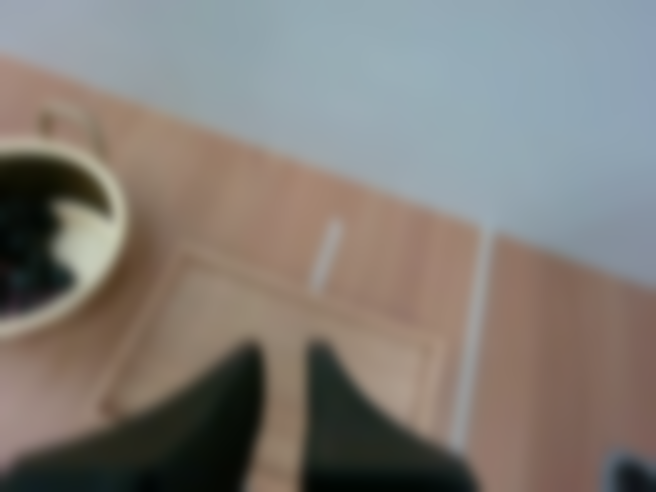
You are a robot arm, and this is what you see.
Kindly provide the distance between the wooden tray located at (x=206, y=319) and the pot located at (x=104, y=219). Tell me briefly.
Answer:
Just about 14.1 cm.
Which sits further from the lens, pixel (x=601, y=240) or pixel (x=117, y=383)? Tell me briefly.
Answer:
Pixel (x=601, y=240) lies farther out.
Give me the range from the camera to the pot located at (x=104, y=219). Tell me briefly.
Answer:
Its depth is about 37.7 cm.
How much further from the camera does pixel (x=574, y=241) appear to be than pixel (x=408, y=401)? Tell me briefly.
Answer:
It's 7.4 cm deeper.
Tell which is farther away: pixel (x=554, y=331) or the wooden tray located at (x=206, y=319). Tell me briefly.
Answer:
It would be pixel (x=554, y=331).
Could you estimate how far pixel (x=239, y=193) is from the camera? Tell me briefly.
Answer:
Somewhere near 42.2 cm.
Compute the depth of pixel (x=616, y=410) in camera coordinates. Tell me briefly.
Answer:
It's 38.4 cm away.
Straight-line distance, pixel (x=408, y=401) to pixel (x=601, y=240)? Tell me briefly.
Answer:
26.4 cm
